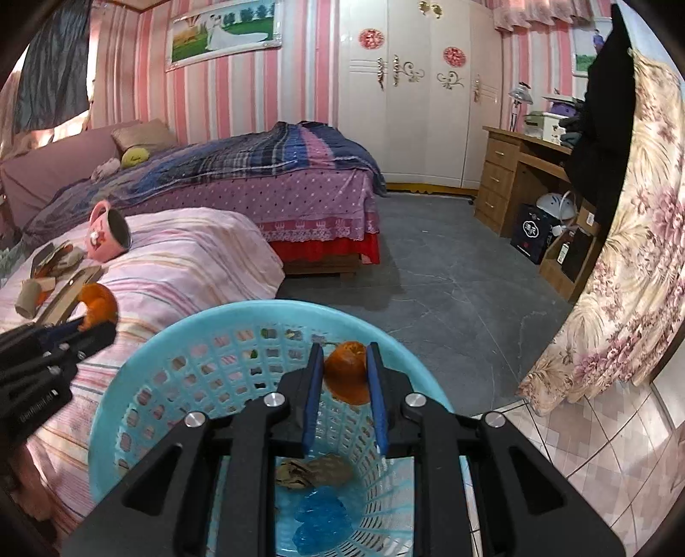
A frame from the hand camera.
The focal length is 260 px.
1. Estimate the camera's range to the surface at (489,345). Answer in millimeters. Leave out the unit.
817
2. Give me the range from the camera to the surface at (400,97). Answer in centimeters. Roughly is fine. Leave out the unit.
178
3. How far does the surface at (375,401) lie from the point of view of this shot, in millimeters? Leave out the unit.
84
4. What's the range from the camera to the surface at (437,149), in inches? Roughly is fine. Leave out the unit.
81
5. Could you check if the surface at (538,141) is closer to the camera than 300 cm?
Yes
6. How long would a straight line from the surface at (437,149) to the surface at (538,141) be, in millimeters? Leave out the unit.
1112
